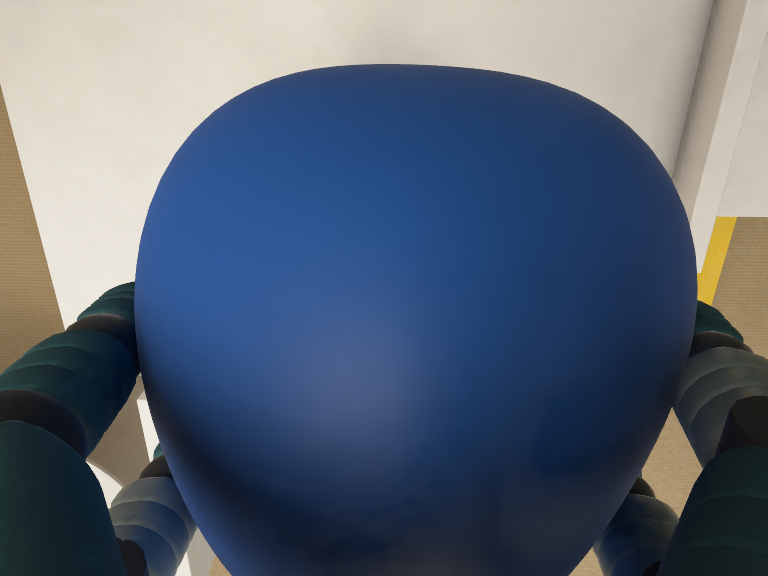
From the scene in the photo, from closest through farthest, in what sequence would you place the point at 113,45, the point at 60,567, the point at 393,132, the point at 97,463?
the point at 60,567 < the point at 393,132 < the point at 113,45 < the point at 97,463

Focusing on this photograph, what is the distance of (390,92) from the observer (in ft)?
0.28

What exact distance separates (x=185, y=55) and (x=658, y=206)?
520 mm

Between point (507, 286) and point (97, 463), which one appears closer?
point (507, 286)

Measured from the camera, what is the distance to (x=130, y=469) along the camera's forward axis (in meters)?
1.06

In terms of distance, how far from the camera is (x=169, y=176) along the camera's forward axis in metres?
0.09

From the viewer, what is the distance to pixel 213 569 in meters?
1.50

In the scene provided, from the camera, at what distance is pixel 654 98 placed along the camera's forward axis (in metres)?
0.50

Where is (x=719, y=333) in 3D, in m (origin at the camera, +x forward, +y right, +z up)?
(0.094, 0.064, -0.009)

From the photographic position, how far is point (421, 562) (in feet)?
0.21

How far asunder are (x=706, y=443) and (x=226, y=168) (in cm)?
8.7

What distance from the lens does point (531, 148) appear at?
75 mm

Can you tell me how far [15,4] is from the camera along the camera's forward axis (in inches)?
18.60

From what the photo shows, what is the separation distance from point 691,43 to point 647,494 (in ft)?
1.73

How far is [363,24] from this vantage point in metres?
0.48

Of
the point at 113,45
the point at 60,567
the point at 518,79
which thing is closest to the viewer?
the point at 60,567

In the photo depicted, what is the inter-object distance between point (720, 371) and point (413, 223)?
0.06 meters

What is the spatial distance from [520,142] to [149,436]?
0.65 m

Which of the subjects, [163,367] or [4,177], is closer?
[163,367]

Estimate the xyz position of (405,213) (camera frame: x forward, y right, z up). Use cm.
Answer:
(6.6, 0.3, 1.0)

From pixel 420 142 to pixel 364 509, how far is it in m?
0.05

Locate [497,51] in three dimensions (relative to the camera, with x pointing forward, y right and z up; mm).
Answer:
(484, 111, 232)
